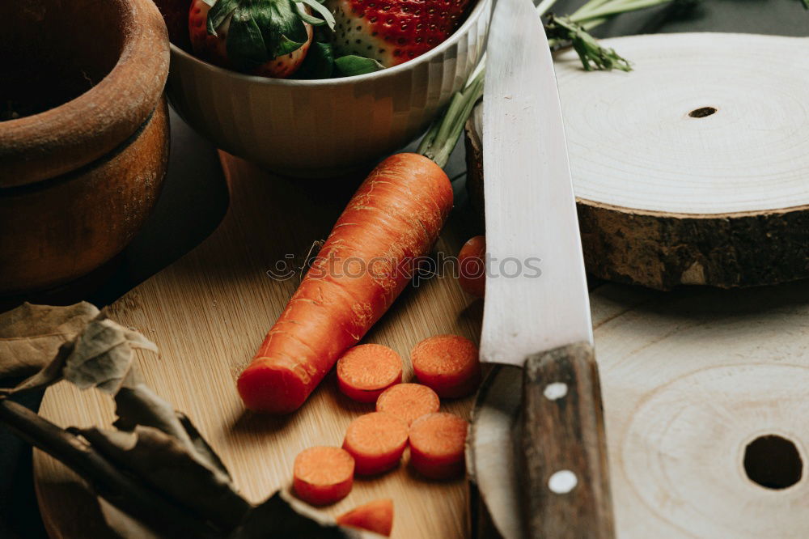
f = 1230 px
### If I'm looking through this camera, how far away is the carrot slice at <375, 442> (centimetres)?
44.4 centimetres.

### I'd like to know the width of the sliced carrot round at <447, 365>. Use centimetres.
2.9 centimetres.

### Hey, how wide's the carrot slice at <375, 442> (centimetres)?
2.5 centimetres.

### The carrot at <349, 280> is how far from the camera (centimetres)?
50.7 centimetres.

